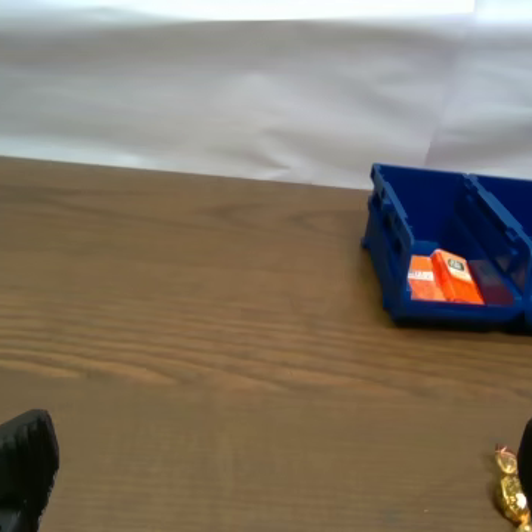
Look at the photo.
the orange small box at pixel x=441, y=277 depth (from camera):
41.0 centimeters
